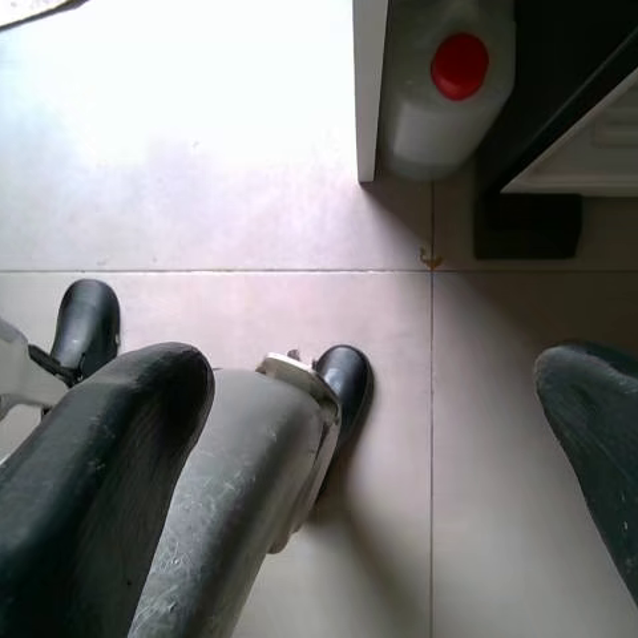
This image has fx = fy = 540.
Query: Please work out how wide the red cap is. Report lengths in cm.
Result: roughly 4.0 cm
